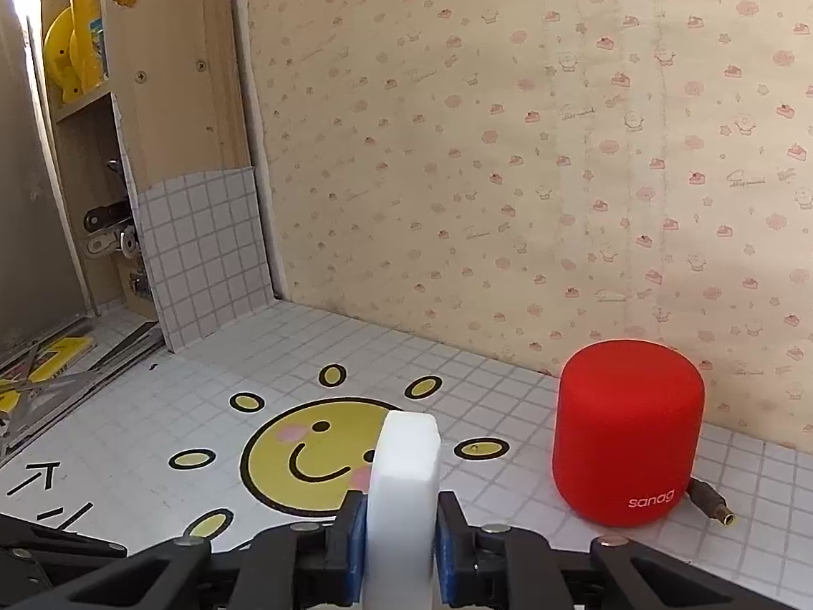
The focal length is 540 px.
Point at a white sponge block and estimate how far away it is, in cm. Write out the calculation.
Pixel: (404, 472)
Endpoints: (367, 528), (434, 531)
Span in the image = √((434 − 367)² + (531 − 528)²) = 67 px
True span ≈ 1.4 cm
Distance = focal length × true span ÷ span in the image = 540 × 1.4 ÷ 67 = 11.3 cm
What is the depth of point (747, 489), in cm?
27.3
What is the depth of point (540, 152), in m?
0.321
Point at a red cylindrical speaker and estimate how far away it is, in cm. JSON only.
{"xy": [631, 401], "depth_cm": 23.2}
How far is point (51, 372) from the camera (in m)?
0.459
